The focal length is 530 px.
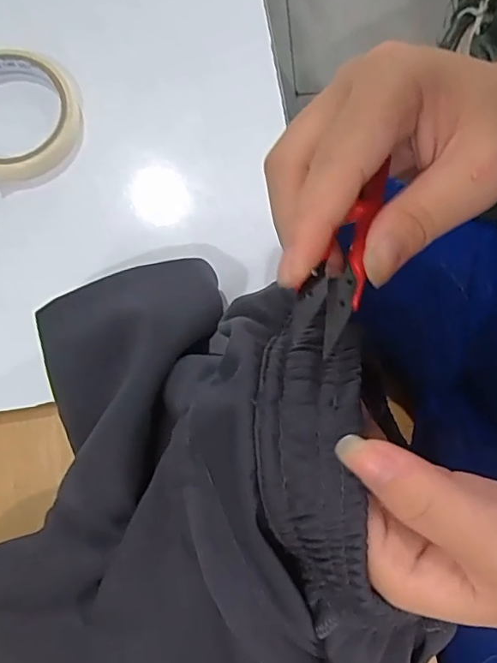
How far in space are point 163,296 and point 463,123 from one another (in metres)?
0.178

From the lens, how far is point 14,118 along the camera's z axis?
43.2 cm

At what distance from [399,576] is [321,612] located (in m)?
0.055

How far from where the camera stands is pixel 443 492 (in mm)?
150

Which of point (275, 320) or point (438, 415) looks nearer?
point (275, 320)

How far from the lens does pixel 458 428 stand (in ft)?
1.187

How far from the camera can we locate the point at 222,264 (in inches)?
14.33

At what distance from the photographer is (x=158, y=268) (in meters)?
0.330

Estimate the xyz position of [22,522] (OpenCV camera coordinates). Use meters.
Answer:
(-0.141, 0.123, 0.339)

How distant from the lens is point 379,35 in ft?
4.545

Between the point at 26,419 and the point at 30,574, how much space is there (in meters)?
0.102

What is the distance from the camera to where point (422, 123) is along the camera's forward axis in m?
0.191

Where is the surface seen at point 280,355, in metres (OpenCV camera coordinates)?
(0.012, 0.009, 0.193)

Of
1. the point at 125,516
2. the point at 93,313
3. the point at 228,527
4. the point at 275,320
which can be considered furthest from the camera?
the point at 93,313

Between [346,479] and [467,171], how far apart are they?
0.114 m

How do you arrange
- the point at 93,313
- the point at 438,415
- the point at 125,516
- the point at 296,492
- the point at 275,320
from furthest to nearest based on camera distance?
the point at 438,415, the point at 93,313, the point at 125,516, the point at 275,320, the point at 296,492

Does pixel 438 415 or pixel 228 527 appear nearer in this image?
pixel 228 527

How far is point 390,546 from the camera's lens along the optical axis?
16.5 centimetres

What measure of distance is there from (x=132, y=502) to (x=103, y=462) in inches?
1.04

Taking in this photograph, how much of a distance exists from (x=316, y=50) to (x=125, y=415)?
125.8cm

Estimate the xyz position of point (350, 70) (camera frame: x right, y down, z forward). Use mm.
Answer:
(37, -91, 197)

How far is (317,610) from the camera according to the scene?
0.202 meters

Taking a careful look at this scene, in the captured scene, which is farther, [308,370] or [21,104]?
[21,104]
